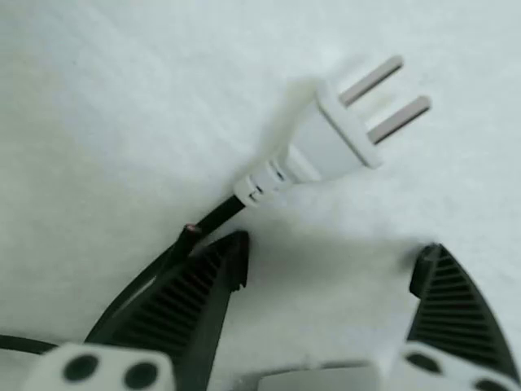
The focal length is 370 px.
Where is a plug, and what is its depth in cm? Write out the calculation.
Pixel: (331, 142)
Opposite edges: (301, 112), (362, 165)
Apparent size = √((362 - 301)² + (165 - 112)²) = 81 px
Actual size ≈ 2.0 cm
Depth = focal length · actual size / apparent size = 370 · 2.0 / 81 = 9.1 cm
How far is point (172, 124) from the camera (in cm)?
10.0
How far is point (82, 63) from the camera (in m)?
0.093
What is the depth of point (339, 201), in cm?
10.9
